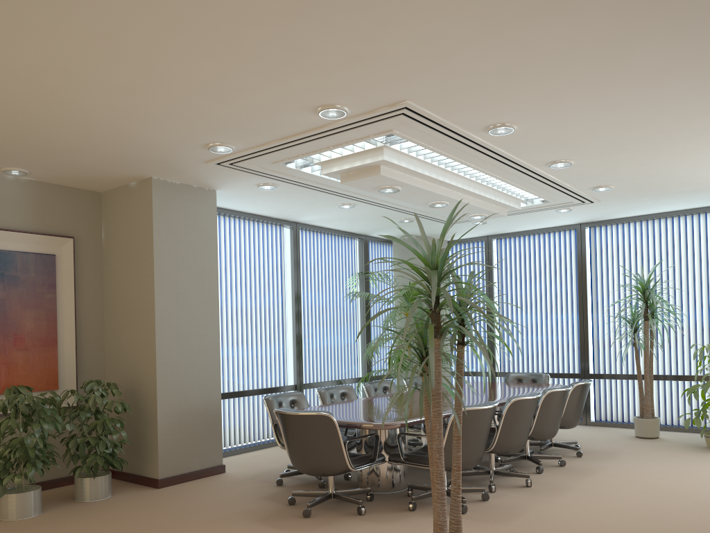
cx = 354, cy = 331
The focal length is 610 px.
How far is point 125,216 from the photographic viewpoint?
6265 millimetres

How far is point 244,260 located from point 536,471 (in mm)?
4398

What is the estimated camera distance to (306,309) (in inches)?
347

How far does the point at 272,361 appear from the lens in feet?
27.1

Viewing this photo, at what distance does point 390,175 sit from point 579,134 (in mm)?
1629

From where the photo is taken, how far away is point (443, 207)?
266 inches

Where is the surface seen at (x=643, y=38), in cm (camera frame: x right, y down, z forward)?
(160, -163, 339)

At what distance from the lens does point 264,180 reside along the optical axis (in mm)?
6219

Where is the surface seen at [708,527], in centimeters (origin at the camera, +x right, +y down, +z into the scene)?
(253, 140, 436)

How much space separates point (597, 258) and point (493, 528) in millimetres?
5964

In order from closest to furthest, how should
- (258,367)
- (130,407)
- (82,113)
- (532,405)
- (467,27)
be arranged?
(467,27)
(82,113)
(532,405)
(130,407)
(258,367)

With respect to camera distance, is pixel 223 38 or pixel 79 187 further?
pixel 79 187

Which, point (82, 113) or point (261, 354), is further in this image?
point (261, 354)

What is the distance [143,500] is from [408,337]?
3.68m

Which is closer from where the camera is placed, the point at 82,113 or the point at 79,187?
the point at 82,113

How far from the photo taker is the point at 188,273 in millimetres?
6291

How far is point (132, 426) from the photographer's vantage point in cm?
623

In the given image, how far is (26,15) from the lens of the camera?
2.99 meters

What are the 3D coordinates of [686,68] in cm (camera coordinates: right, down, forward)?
(206, -163, 380)

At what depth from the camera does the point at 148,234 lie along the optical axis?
602 cm

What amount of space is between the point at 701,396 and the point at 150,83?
7104 mm

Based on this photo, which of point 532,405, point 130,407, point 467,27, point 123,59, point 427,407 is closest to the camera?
point 427,407

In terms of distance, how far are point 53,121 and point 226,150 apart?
1308 millimetres
